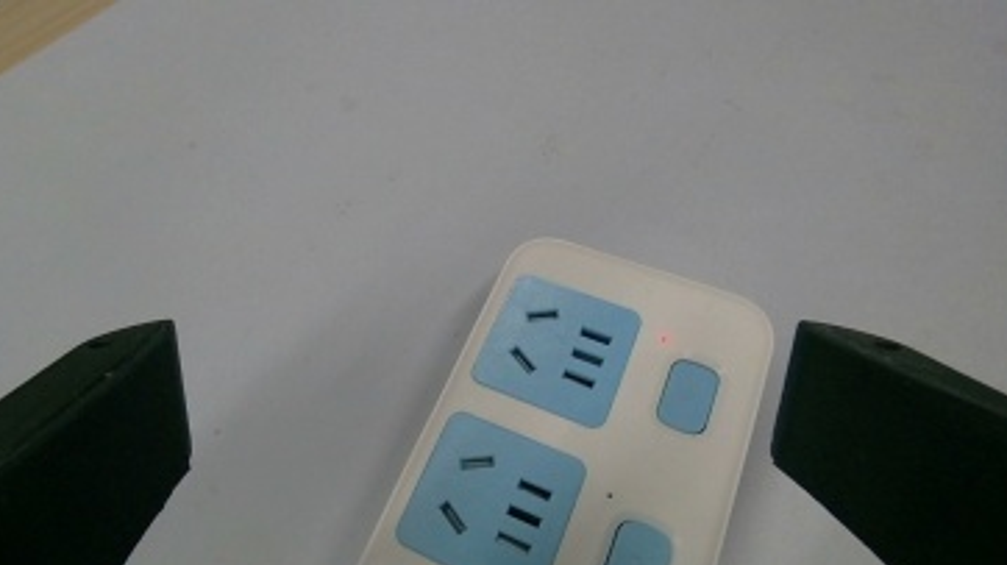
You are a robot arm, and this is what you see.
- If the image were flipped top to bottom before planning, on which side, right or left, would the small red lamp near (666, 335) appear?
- Right.
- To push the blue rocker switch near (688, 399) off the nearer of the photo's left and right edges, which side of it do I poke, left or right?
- Left.
